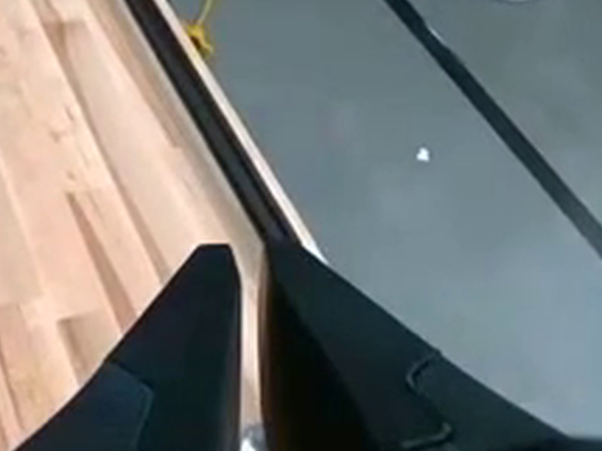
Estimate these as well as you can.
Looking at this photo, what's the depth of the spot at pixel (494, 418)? 0.2 ft
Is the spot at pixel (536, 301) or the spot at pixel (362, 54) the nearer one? The spot at pixel (536, 301)
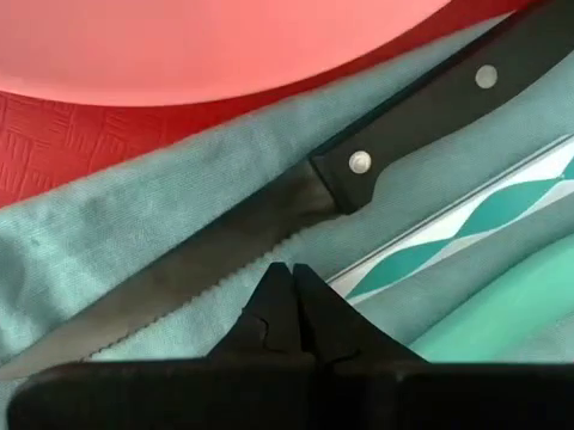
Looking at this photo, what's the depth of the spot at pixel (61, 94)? 0.3 ft
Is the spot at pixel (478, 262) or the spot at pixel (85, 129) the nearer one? The spot at pixel (85, 129)
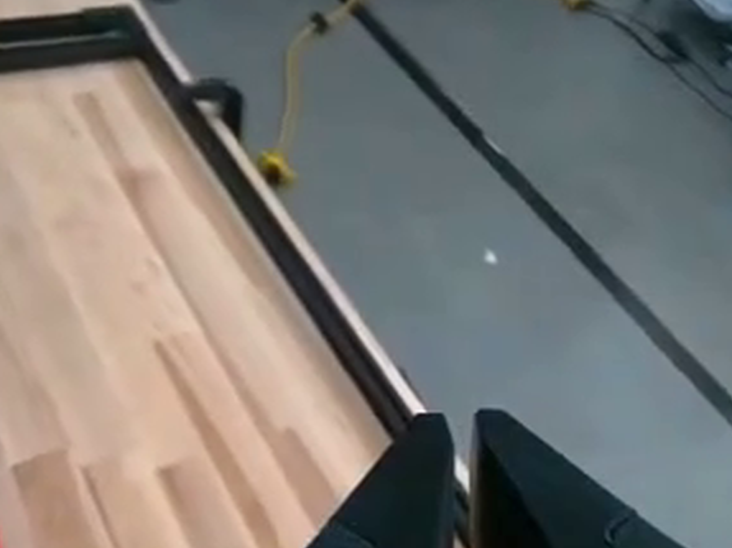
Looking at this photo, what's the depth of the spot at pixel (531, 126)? 8.7 ft
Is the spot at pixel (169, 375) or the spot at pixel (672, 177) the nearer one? The spot at pixel (169, 375)
